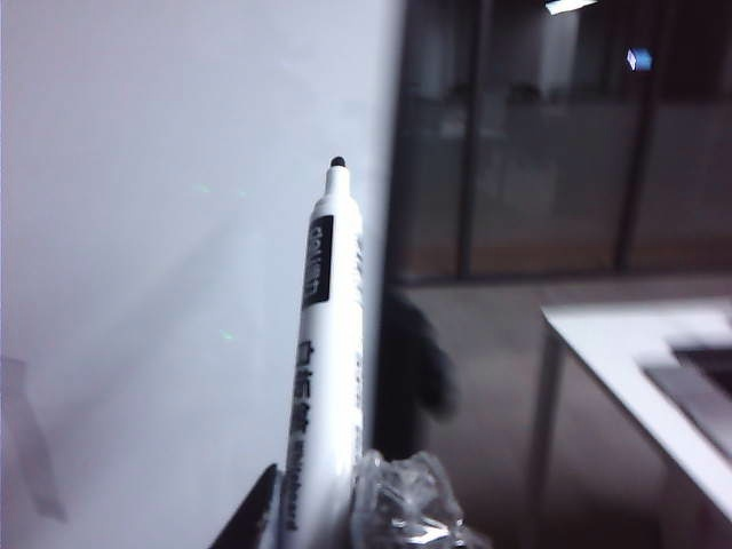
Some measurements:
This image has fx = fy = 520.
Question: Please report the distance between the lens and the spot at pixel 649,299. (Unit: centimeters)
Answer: 283.8 cm

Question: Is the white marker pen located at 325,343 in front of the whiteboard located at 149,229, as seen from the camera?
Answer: yes

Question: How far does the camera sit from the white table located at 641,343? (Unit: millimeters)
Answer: 1057 mm

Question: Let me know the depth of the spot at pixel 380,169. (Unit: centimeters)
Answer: 29.4 cm

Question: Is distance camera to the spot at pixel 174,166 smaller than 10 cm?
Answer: no

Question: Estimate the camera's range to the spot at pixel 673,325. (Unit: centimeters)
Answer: 112.1 cm

